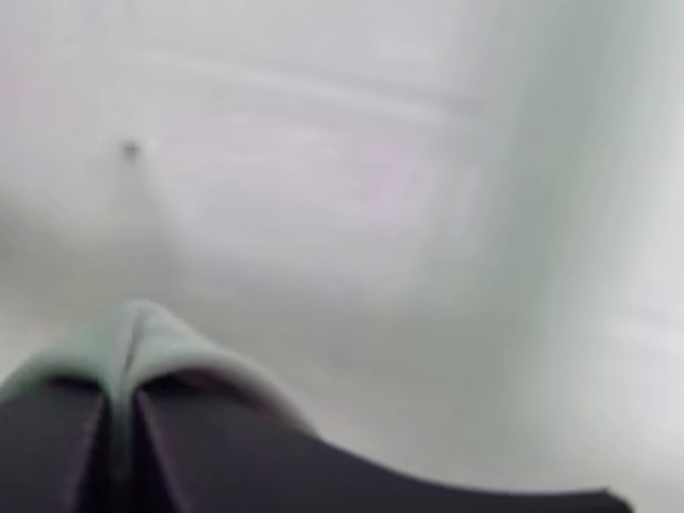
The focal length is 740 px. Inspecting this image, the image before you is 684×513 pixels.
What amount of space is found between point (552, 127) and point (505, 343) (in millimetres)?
153

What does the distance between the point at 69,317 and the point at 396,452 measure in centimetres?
29.4

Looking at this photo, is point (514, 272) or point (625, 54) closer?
point (625, 54)

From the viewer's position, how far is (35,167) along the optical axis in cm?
52.9

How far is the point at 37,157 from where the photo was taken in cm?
52.3

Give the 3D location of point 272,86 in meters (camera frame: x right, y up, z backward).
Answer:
(-0.042, 0.107, -0.457)

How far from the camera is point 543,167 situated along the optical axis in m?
0.445

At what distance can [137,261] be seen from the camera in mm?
546

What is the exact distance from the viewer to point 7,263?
583mm

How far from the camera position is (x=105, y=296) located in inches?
22.49

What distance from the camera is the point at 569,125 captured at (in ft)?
1.405

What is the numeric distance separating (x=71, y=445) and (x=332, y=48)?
0.398 metres

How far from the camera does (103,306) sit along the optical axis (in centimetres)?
57.6

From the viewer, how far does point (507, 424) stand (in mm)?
535

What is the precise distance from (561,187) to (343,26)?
16.6cm

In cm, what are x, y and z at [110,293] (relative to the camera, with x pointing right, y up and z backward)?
(-18.4, -3.1, -56.8)

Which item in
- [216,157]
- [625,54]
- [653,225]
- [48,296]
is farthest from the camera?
[48,296]

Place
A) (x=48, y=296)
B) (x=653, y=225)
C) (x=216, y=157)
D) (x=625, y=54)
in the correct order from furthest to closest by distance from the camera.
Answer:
1. (x=48, y=296)
2. (x=216, y=157)
3. (x=653, y=225)
4. (x=625, y=54)

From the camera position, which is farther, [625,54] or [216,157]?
[216,157]

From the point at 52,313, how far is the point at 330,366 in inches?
9.64

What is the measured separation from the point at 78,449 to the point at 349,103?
0.402 metres

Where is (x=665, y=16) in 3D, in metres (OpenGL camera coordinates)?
(0.197, 0.128, -0.385)

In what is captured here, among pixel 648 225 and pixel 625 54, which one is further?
pixel 648 225
